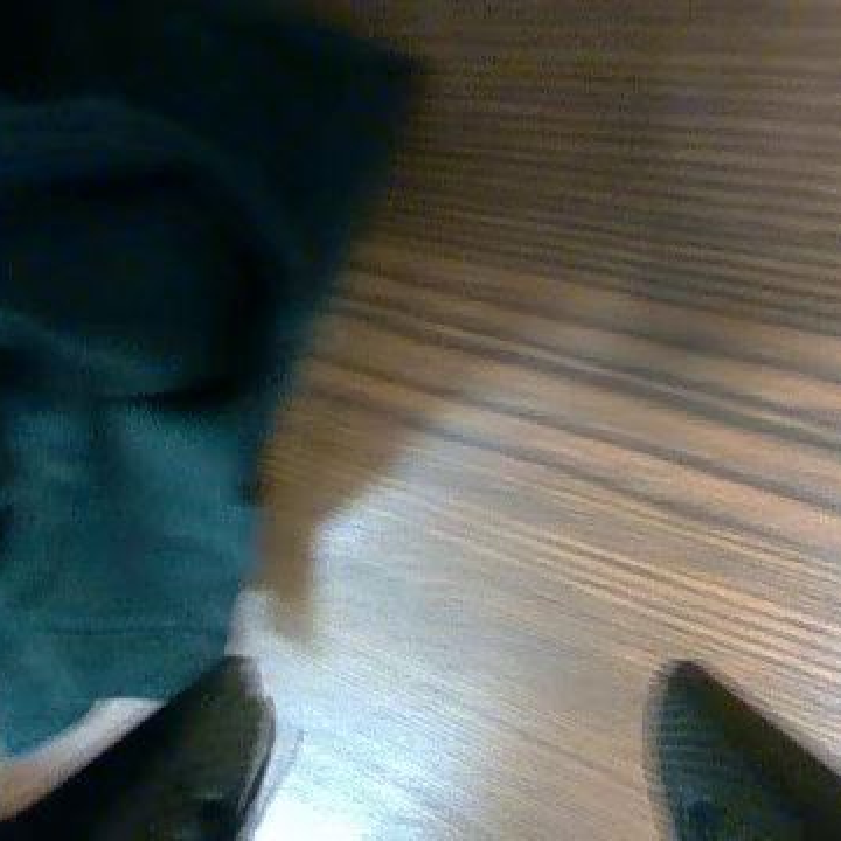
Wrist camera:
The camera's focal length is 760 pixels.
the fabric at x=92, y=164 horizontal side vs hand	Left.
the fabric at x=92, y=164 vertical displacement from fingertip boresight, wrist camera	Up by 5.9 cm.
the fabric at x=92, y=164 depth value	11.4 cm.
